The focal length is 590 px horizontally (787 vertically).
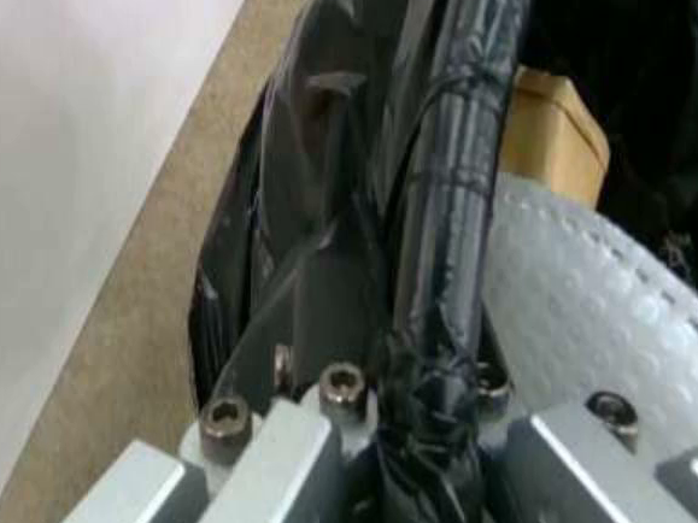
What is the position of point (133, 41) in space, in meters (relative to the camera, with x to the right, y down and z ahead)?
(-0.163, -0.125, 0.434)

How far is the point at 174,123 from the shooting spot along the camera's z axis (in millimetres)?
565

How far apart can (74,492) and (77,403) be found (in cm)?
5.5

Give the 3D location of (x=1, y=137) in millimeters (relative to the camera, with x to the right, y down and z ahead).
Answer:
(-188, -50, 308)

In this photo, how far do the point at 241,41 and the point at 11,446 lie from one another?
41.0 cm

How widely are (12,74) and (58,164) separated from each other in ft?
0.24

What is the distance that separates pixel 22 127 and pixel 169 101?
0.23m

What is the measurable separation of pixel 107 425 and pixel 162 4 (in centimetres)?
26.1

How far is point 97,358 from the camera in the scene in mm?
493

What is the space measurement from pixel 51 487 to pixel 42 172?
0.652 ft

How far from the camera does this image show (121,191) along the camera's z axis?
0.49 metres

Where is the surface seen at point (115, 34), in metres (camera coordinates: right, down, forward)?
(-0.164, -0.119, 0.402)

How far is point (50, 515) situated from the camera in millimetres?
438

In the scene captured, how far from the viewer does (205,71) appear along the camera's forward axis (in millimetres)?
619

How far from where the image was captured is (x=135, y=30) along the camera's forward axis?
43.3 cm

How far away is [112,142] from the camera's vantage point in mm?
443

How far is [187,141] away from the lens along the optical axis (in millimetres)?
601

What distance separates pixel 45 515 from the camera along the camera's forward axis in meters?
0.44
